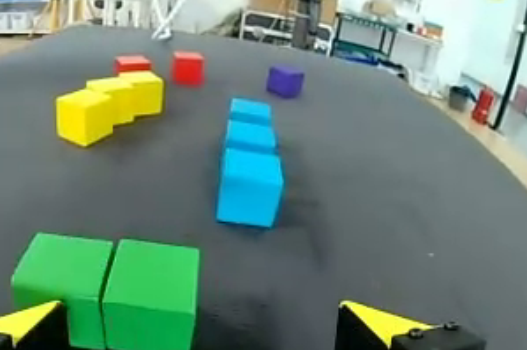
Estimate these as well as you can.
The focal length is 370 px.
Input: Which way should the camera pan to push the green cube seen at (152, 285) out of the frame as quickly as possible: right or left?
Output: right
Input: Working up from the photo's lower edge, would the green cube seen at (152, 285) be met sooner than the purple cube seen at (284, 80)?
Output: yes
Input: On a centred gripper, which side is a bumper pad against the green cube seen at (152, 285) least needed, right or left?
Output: right
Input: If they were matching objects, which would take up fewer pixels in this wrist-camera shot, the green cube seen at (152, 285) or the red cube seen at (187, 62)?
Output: the red cube
